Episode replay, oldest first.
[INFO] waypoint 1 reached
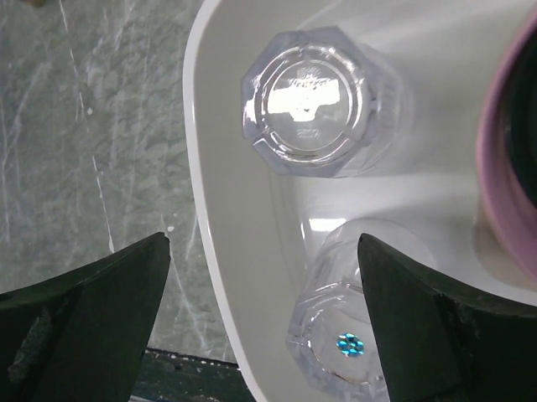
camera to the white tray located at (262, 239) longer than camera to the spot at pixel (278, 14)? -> yes
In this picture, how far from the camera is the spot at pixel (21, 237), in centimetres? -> 41.3
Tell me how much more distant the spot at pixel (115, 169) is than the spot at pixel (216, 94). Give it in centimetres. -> 13.5
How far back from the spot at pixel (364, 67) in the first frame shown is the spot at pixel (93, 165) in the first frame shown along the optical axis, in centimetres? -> 20.0
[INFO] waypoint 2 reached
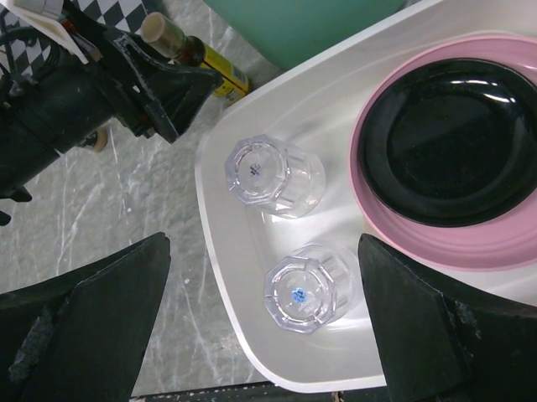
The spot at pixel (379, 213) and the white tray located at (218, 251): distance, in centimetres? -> 16.0
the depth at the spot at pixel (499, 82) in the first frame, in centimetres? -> 15.9
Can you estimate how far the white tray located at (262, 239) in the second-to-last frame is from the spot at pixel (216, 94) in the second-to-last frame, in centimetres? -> 10.0
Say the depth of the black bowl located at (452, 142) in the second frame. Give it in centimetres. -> 29.2
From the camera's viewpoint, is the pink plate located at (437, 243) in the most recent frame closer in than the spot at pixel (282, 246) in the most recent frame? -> yes
